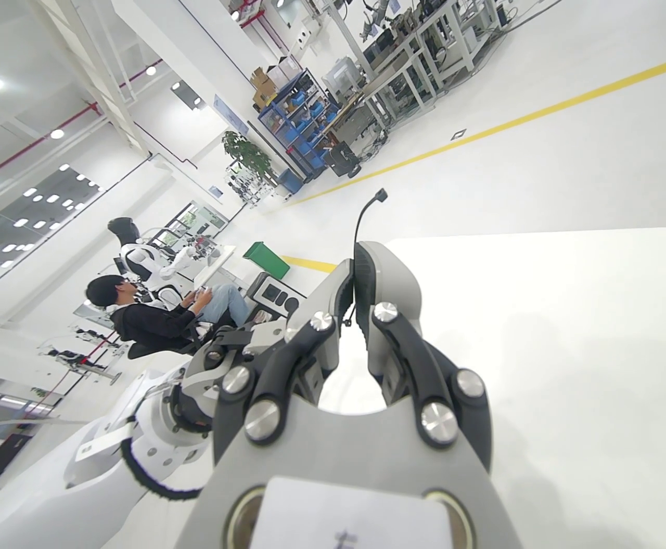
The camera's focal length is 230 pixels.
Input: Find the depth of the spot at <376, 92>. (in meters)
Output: 3.431m
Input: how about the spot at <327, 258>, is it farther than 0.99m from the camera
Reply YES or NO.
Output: YES
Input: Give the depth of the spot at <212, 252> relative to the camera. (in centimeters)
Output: 266.1cm
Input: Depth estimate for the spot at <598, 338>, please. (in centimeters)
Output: 23.2cm
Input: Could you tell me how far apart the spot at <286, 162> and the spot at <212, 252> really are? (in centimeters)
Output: 330.7cm
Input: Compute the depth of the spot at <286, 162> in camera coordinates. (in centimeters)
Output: 522.2cm
